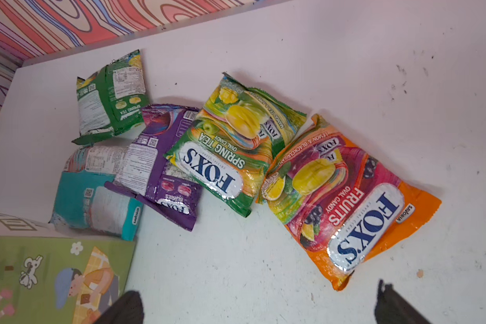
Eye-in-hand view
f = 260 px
Which way — right or left — should the gripper move to back off from the purple pouch at (148, 177)?
Right.
Is the orange pouch at (346, 208) left or right of the fingertips from this viewpoint?
Right.
